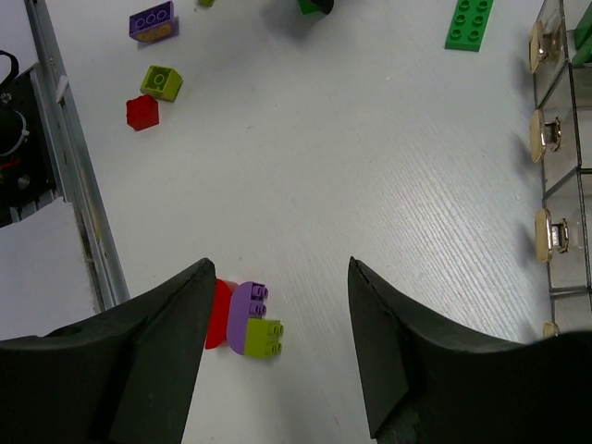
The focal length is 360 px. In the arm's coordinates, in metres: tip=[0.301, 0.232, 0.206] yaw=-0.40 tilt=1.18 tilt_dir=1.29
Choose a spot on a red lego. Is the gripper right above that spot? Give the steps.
Red lego: pixel (142, 108)
Where the gripper would land: (346, 302)
Error right in the picture ≈ -0.233 m
Error up in the picture ≈ 0.228 m
Picture right, in the arm's axes = (cos(yaw), sin(yaw)) = (cos(-0.40), sin(-0.40)) = (0.921, -0.389)
Picture up, in the arm's axes = (-sin(yaw), cos(yaw)) = (0.389, 0.921)
Move = error right · picture right + error up · picture up = -0.233 · (0.921, -0.389) + 0.228 · (0.389, 0.921) = (-0.126, 0.301) m
Target = tip + move = (0.301, 0.232) + (-0.126, 0.301) = (0.175, 0.533) m
Distance to move = √((-0.126)² + 0.301²) = 0.326 m
Lined up (within 0.02 m)? 0.326 ≥ 0.02, so no
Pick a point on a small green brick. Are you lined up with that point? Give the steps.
Small green brick: pixel (264, 332)
Where the gripper would land: (346, 302)
Error right in the picture ≈ -0.067 m
Error up in the picture ≈ -0.026 m
Picture right, in the arm's axes = (cos(yaw), sin(yaw)) = (cos(-0.40), sin(-0.40)) = (0.921, -0.389)
Picture up, in the arm's axes = (-sin(yaw), cos(yaw)) = (0.389, 0.921)
Move = error right · picture right + error up · picture up = -0.067 · (0.921, -0.389) + (-0.026) · (0.389, 0.921) = (-0.072, 0.002) m
Target = tip + move = (0.301, 0.232) + (-0.072, 0.002) = (0.229, 0.234) m
Distance to move = √((-0.072)² + 0.002²) = 0.072 m
Lined up (within 0.02 m)? 0.072 ≥ 0.02, so no
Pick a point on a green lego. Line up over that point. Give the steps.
Green lego: pixel (472, 13)
Where the gripper would land: (346, 302)
Error right in the picture ≈ 0.132 m
Error up in the picture ≈ 0.268 m
Picture right, in the arm's axes = (cos(yaw), sin(yaw)) = (cos(-0.40), sin(-0.40)) = (0.921, -0.389)
Picture up, in the arm's axes = (-sin(yaw), cos(yaw)) = (0.389, 0.921)
Move = error right · picture right + error up · picture up = 0.132 · (0.921, -0.389) + 0.268 · (0.389, 0.921) = (0.226, 0.195) m
Target = tip + move = (0.301, 0.232) + (0.226, 0.195) = (0.527, 0.427) m
Distance to move = √(0.226² + 0.195²) = 0.298 m
Already lined up (within 0.02 m)? 0.298 ≥ 0.02, so no
